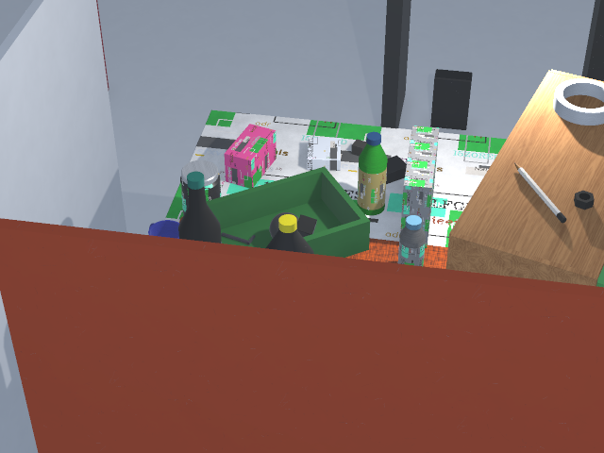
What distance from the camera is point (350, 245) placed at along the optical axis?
2.28 meters

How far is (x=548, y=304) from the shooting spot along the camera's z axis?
56.57 inches

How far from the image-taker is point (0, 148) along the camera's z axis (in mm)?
2151

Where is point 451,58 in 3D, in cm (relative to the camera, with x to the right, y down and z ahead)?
(55.8, -62.8, 428.8)

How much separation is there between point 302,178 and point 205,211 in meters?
0.39

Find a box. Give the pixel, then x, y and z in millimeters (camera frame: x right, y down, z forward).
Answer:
(250, 156), at (-109, -149, 2434)

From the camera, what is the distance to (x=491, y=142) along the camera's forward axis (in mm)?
2599

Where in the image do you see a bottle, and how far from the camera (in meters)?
[372, 176], 2.334 meters

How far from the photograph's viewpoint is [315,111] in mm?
4017

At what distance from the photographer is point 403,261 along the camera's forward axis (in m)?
2.23

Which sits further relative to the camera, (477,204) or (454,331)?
(477,204)

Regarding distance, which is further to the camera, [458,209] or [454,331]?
[458,209]

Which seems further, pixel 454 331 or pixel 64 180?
pixel 64 180

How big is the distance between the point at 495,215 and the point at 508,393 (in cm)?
26.4

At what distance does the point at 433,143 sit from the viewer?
2.33 metres

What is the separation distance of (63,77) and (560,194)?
1.19 meters

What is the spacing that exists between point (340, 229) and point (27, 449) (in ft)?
2.77

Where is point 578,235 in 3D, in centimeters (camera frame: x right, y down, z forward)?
(39.1, 1.3, 162.5)

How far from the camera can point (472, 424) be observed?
5.254 ft
